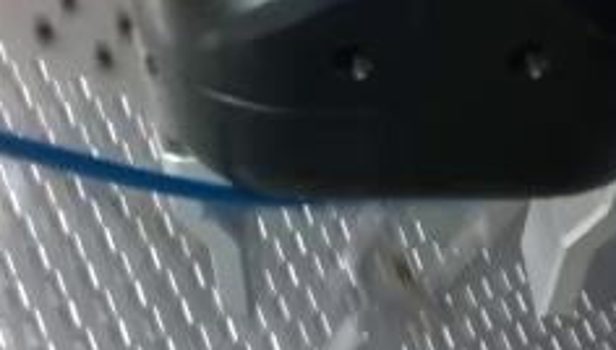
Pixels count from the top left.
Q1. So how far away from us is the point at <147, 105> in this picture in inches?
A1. 15.8 in

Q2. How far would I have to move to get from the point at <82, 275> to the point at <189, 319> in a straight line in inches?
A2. 1.8 in

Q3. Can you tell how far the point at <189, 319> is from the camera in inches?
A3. 12.8 in

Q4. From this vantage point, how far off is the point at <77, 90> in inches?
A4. 15.4 in

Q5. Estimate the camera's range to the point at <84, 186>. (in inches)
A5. 14.0 in

